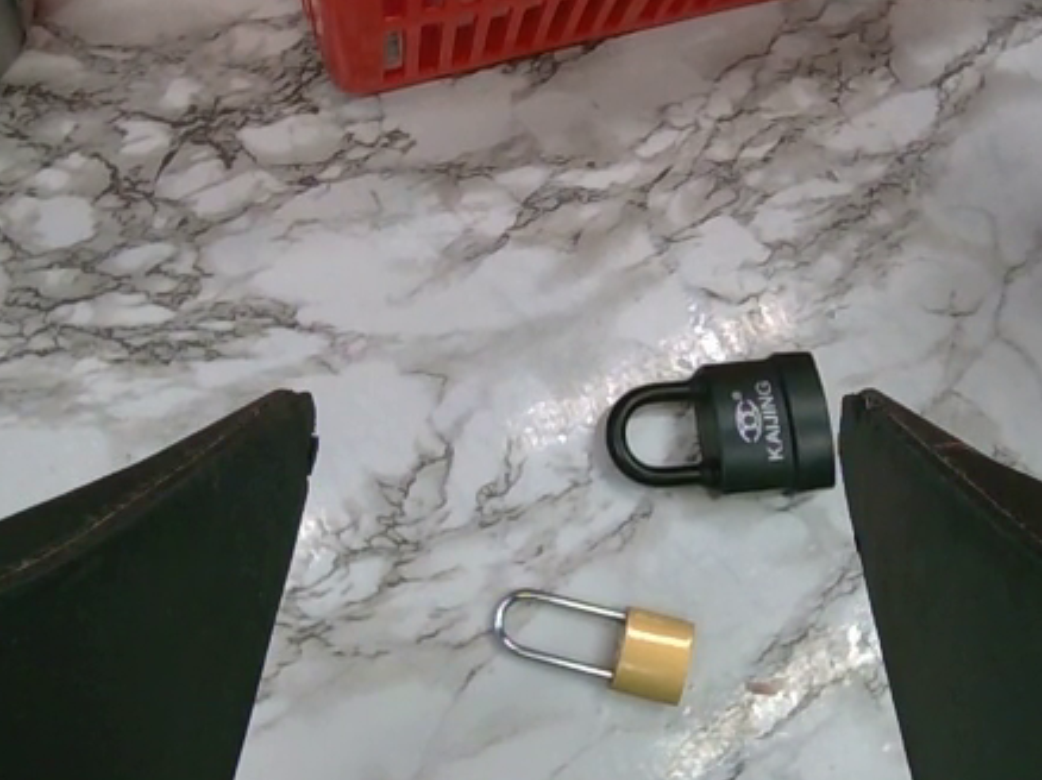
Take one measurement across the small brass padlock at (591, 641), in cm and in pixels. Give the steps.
Actual size ≈ 2.4 cm
Endpoints: (584, 674), (600, 607)
Apparent size = √((600 − 584)² + (674 − 607)²) = 69 px
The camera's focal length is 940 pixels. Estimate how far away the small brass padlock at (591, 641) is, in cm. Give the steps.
Distance = focal length × actual size / apparent size = 940 × 2.4 / 69 = 32.7 cm
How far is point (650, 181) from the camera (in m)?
0.419
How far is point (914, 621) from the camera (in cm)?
11.3
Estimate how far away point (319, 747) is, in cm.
31.3
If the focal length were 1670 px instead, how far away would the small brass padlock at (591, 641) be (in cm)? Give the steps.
Distance = focal length × actual size / apparent size = 1670 × 2.4 / 69 = 58.1 cm
